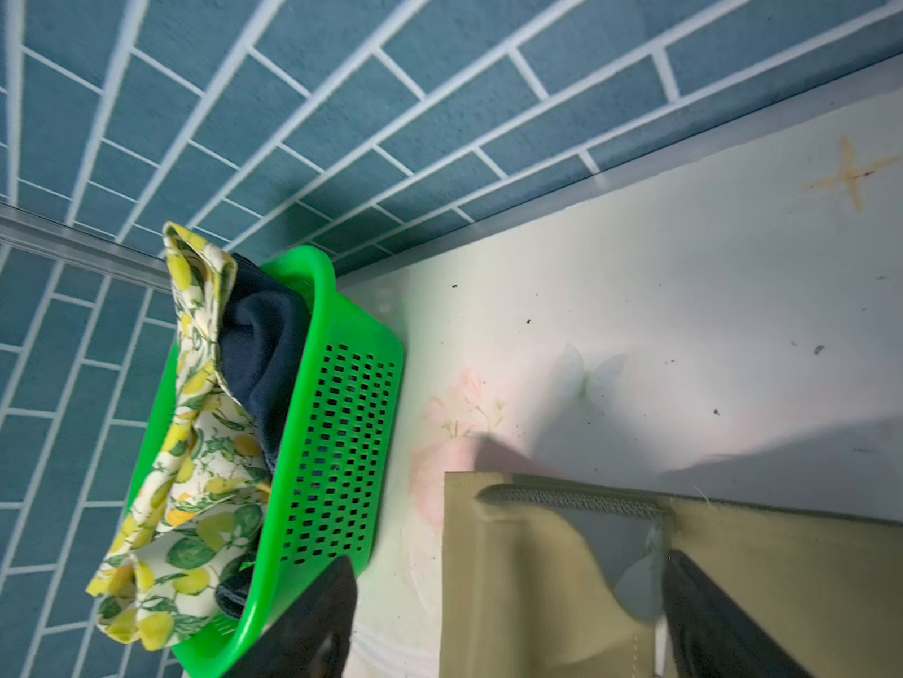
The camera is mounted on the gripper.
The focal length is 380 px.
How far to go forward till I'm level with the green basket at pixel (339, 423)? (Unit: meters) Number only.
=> 0.150
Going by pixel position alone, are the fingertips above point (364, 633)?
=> Yes.
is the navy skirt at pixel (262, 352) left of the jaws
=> Yes.
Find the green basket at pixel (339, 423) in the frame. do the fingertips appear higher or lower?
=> Lower.
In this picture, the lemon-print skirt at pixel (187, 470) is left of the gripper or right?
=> left
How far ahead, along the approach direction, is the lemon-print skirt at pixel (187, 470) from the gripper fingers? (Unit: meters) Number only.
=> 0.150
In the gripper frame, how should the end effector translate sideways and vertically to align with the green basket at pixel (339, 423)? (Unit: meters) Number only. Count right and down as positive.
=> (-0.111, 0.072)
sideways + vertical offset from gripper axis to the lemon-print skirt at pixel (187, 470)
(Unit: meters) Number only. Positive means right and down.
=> (-0.231, 0.112)
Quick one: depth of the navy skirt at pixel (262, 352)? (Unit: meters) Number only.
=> 0.261
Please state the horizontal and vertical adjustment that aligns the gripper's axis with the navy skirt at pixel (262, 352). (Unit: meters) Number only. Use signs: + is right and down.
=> (-0.163, 0.031)
